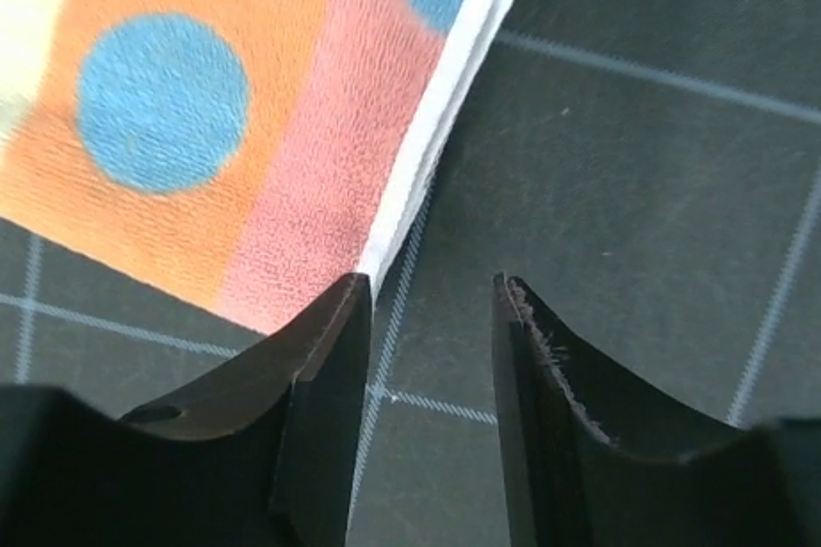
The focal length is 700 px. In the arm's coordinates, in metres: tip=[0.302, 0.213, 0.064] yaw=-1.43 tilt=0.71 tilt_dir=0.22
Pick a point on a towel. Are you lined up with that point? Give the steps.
Towel: at (182, 20)
Going straight down, the gripper lands at: (443, 245)
Offset right in the picture: about -0.063 m
Offset up in the picture: about 0.059 m
Picture right, in the arm's axes = (cos(yaw), sin(yaw)) = (cos(-1.43), sin(-1.43)) = (0.140, -0.990)
Picture up, in the arm's axes = (-sin(yaw), cos(yaw)) = (0.990, 0.140)
Move = offset right * picture right + offset up * picture up = -0.063 * (0.140, -0.990) + 0.059 * (0.990, 0.140) = (0.050, 0.071) m
New position = tip + move = (0.302, 0.213) + (0.050, 0.071) = (0.352, 0.284) m
Length of the move = sqrt(0.050^2 + 0.071^2) = 0.087 m
Lined up (within 0.02 m)? 0.087 >= 0.02, so no
